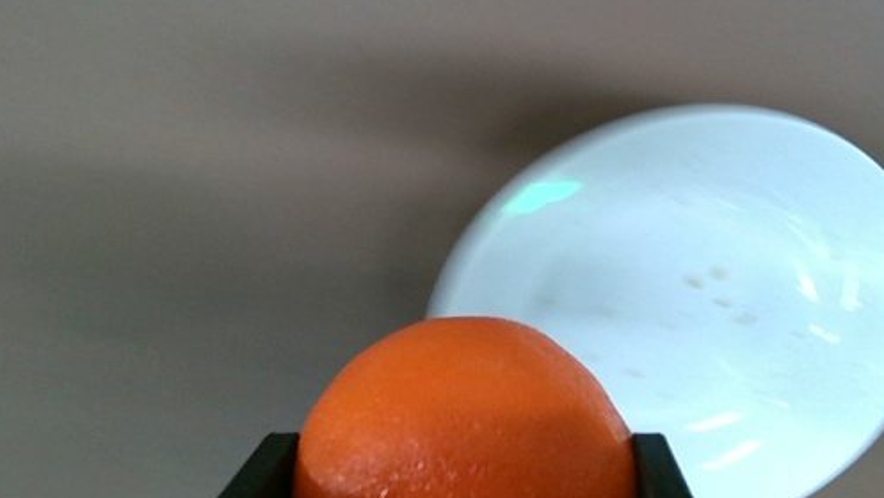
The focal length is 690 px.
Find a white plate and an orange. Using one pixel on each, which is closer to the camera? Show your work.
White plate: at (726, 260), depth ≈ 32.0 cm
Orange: at (465, 482), depth ≈ 12.6 cm
Comparison: 12.6 < 32.0
Closer: orange
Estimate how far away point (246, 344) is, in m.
0.316
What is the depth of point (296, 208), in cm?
29.5
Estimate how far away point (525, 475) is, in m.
0.128
